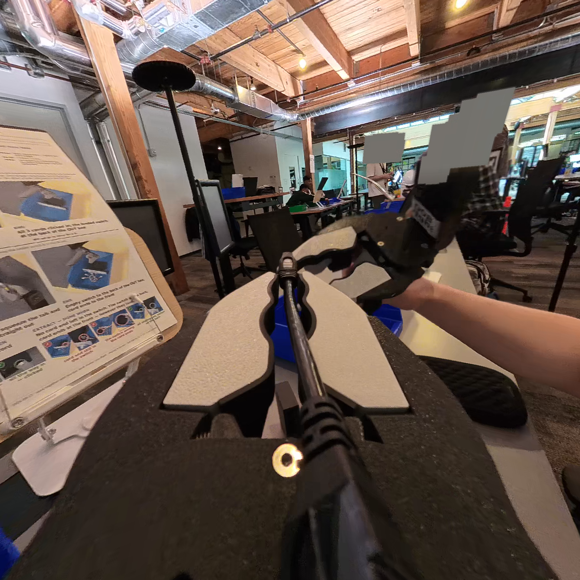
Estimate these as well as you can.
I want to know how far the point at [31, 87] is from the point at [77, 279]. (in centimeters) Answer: ~422.3 cm
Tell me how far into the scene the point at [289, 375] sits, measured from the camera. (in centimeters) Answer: ~51.7 cm
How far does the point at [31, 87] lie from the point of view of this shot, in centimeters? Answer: ~277.8 cm
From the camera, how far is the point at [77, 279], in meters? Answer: ~0.382 m
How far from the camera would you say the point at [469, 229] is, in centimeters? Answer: ~190.2 cm
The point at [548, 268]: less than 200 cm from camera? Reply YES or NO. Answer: NO
